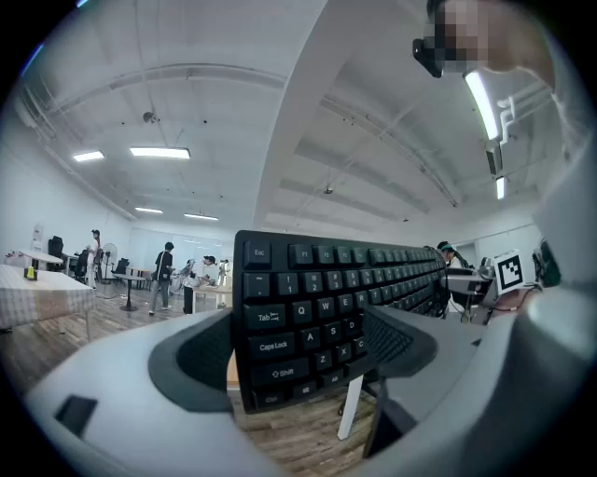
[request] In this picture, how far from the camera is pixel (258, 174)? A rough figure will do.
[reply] 350 cm
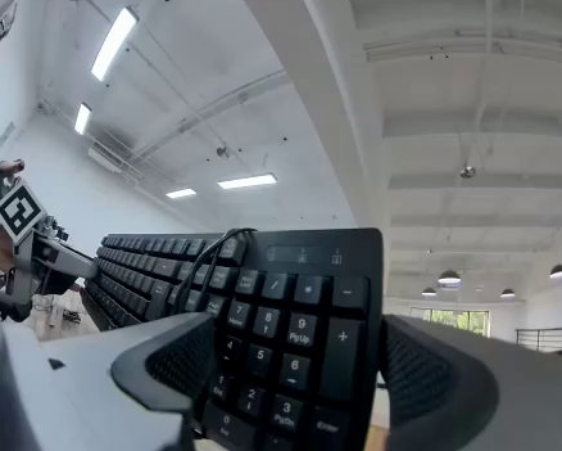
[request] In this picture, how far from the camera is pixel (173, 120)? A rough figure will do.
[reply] 287 cm
